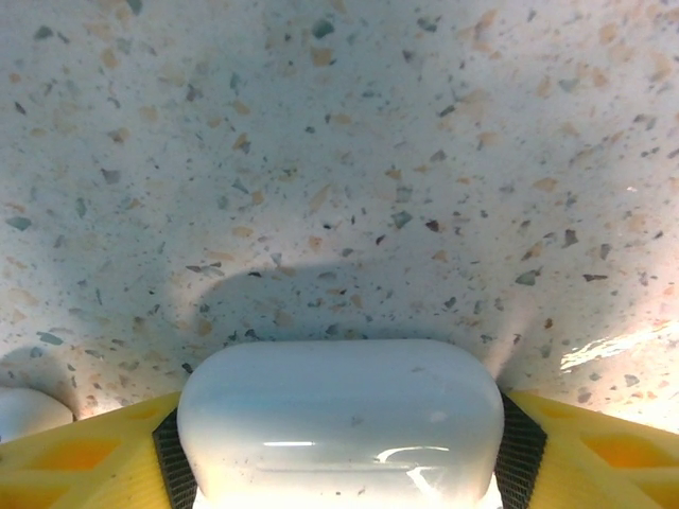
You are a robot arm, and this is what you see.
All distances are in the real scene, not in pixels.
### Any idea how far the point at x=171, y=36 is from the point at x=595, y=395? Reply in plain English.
It's about 105 mm.

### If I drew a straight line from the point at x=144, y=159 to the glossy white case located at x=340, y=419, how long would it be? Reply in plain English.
About 55 mm, straight-line.

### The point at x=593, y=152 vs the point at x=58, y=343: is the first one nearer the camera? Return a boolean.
True

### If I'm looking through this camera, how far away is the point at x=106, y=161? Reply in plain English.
I'd estimate 69 mm.

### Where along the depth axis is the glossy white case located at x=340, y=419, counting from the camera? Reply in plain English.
It's 71 mm away.

